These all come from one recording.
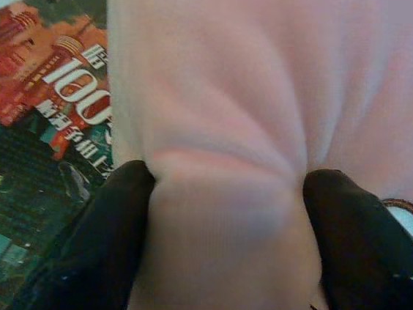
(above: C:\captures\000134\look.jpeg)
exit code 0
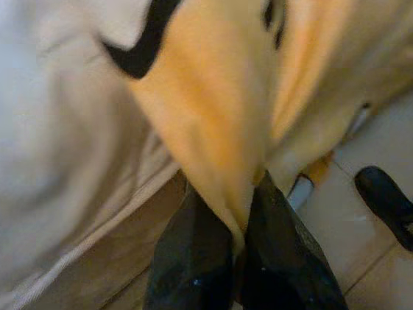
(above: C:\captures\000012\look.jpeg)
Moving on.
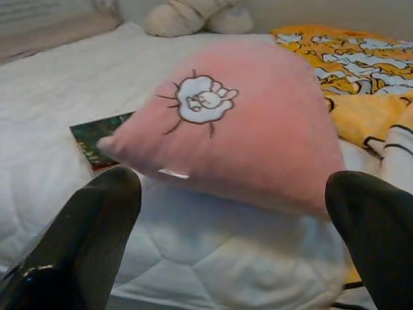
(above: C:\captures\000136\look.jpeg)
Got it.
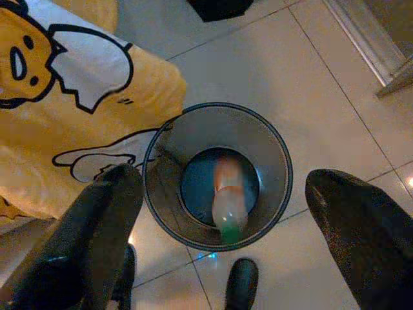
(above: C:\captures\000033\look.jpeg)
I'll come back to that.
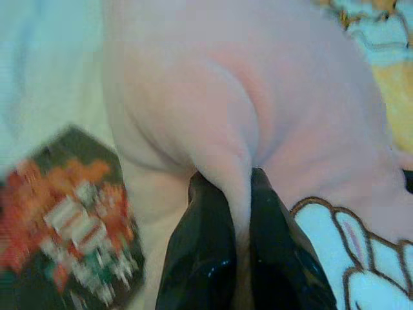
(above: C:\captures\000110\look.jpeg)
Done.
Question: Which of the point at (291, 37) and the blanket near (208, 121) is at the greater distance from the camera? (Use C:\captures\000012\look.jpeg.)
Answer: The point at (291, 37)

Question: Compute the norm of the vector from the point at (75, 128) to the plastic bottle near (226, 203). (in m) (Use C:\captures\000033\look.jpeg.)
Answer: 0.31 m

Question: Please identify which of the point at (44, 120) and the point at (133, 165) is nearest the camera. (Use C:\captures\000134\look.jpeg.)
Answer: The point at (133, 165)

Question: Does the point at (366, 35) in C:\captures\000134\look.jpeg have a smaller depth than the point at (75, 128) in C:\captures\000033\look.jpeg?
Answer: Yes

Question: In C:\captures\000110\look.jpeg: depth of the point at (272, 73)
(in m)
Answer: 0.12 m

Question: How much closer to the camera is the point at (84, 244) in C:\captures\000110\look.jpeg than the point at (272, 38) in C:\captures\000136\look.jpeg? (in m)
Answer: 1.00 m

